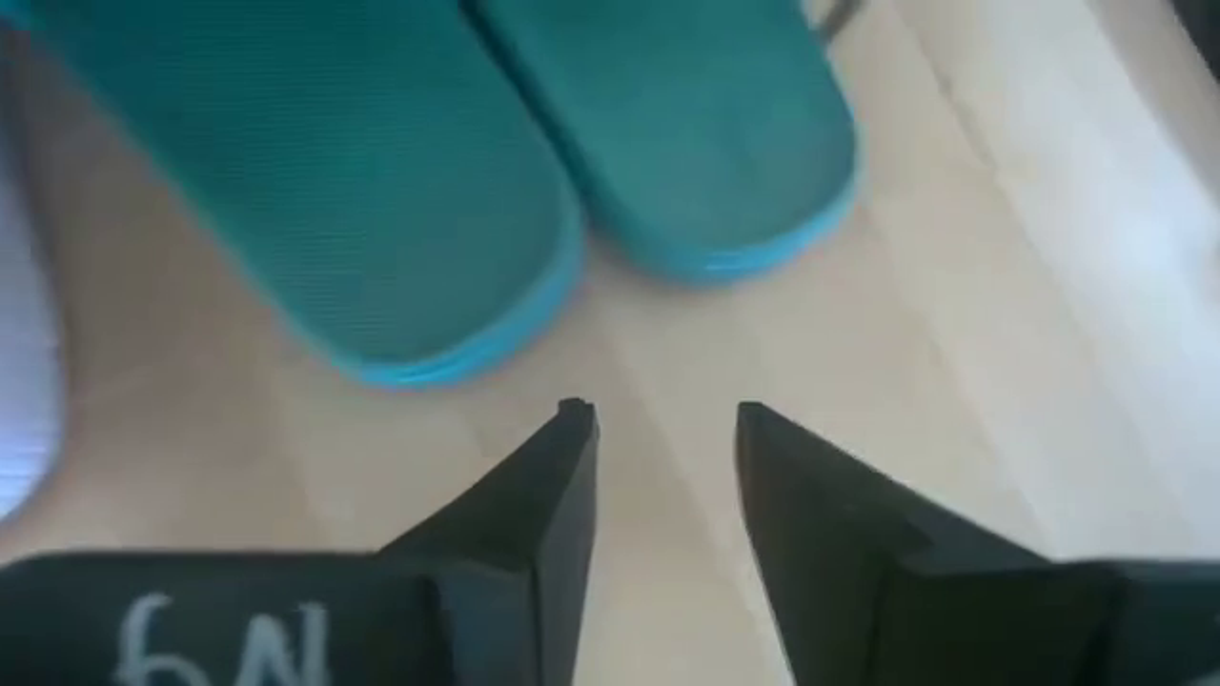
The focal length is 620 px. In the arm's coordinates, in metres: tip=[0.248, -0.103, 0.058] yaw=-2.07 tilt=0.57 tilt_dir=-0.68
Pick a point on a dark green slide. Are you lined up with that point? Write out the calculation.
Dark green slide: at (336, 130)
Going straight down, the gripper lands at: (620, 455)
Offset right in the picture ~ -0.079 m
Offset up in the picture ~ 0.081 m
Picture right, in the arm's axes = (cos(yaw), sin(yaw)) = (cos(-2.07), sin(-2.07)) = (-0.479, -0.878)
Picture up, in the arm's axes = (-sin(yaw), cos(yaw)) = (0.878, -0.479)
Move = offset right * picture right + offset up * picture up = -0.079 * (-0.479, -0.878) + 0.081 * (0.878, -0.479) = (0.109, 0.031) m
New position = tip + move = (0.248, -0.103) + (0.109, 0.031) = (0.357, -0.072) m
Distance to move = sqrt(0.109**2 + 0.031**2) = 0.113 m
Lined up (within 0.02 m)? 0.113 >= 0.02, so no
